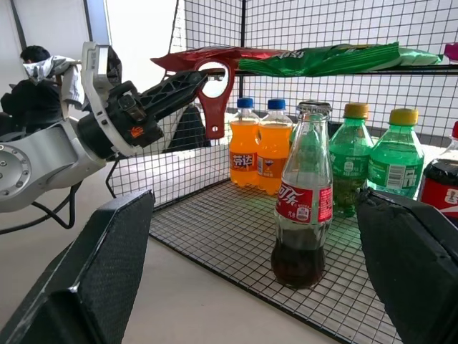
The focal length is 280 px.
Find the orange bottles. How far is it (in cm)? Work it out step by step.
Location: (253, 153)
Opposite edges: (243, 186), (245, 97)
Span in the image = sqrt((245 - 243)**2 + (186 - 97)**2) = 89 px
Actual span ~ 15.7 cm
Depth = focal length * actual span / span in the image = 280 * 15.7 / 89 = 49.4 cm
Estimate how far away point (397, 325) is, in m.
0.075
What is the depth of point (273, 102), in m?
0.455
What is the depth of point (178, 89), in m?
0.288
